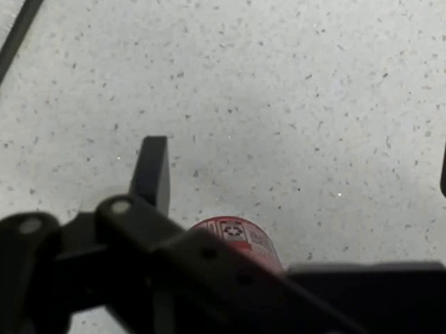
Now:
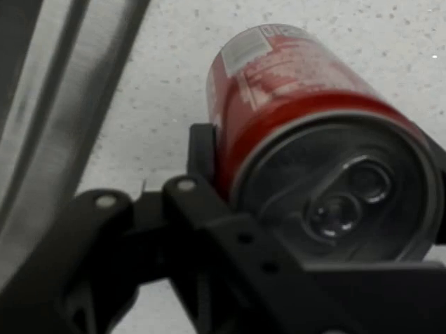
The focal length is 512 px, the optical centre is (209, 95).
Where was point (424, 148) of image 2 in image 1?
moved
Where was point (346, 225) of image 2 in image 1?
out of view
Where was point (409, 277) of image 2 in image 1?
on the gripper
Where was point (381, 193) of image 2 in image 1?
out of view
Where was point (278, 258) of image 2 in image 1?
on the gripper
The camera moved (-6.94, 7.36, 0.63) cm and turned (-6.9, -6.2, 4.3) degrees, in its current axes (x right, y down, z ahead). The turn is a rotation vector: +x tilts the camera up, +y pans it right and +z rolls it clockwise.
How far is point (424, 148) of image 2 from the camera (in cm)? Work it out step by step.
Match in image 1: it moved, so can't triangulate
Estimated depth ~ 13.2 cm
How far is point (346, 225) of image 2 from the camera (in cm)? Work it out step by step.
Match in image 1: out of view, so can't triangulate
Estimated depth ~ 14.0 cm
